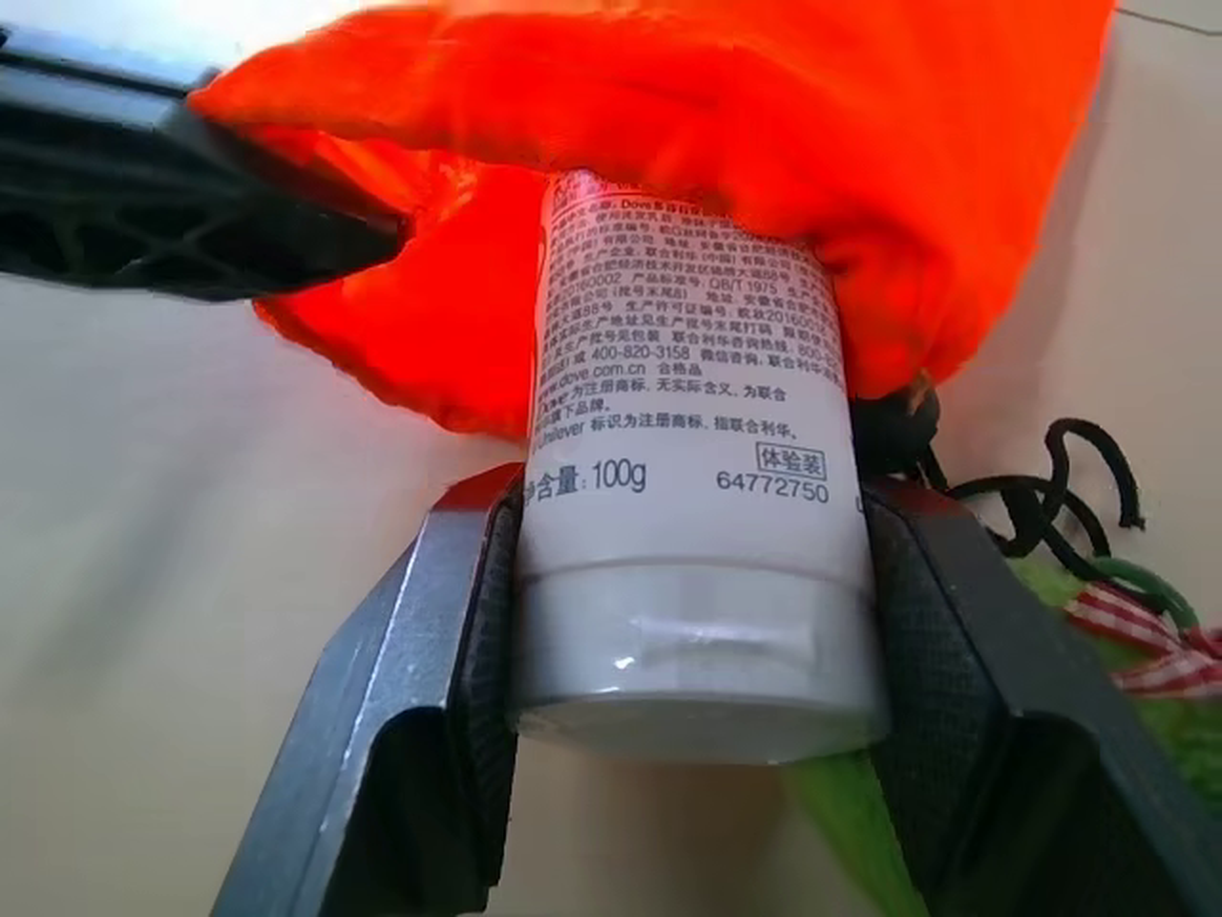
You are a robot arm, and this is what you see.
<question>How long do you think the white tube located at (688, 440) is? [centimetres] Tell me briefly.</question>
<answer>The estimate for the length of the white tube located at (688, 440) is 6.3 centimetres.</answer>
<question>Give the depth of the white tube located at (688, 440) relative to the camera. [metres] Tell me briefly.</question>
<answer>The distance between the lens and the white tube located at (688, 440) is 0.076 metres.</answer>
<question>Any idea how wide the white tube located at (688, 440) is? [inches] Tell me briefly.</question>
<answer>Edge to edge, the white tube located at (688, 440) spans 1.4 inches.</answer>
